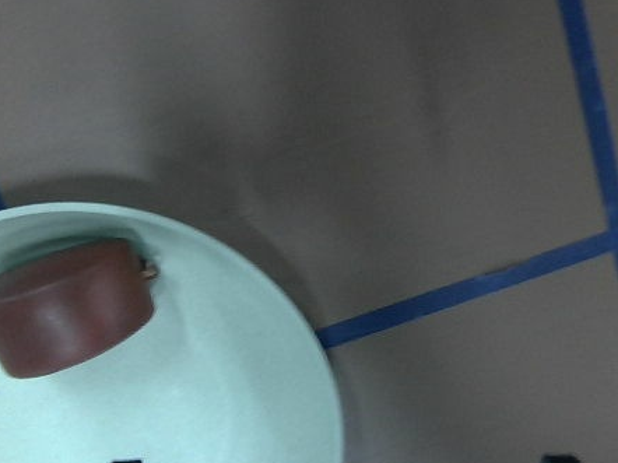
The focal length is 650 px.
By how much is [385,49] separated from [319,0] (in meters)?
0.031

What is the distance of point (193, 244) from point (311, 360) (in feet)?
0.215

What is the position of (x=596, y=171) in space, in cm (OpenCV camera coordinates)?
(12.0, -2.5, 27.3)

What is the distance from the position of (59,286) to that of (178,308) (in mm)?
57

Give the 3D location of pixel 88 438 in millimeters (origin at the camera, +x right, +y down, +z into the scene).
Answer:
(-94, 88, 271)

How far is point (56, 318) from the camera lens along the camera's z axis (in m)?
0.219

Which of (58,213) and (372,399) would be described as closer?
(58,213)

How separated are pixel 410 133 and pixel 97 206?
0.125 metres

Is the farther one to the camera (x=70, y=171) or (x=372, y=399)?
(x=372, y=399)

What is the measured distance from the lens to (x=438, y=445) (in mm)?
295

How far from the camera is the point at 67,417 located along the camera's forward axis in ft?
0.881

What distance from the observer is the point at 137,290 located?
0.234m

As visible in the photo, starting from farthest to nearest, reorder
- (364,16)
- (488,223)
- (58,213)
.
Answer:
(488,223)
(364,16)
(58,213)

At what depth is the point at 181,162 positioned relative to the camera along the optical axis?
0.834ft

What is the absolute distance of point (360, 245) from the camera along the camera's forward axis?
27.0 cm

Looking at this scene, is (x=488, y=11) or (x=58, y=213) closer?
(x=58, y=213)

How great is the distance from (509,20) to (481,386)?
156mm

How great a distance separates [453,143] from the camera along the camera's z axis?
0.264m

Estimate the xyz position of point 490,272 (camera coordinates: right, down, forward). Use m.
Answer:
(0.077, 0.017, 0.279)

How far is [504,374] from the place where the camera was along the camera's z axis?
0.952ft

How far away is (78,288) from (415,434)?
163 mm

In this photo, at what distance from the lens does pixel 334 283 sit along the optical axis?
0.272 m

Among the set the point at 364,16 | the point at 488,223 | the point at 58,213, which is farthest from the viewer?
the point at 488,223
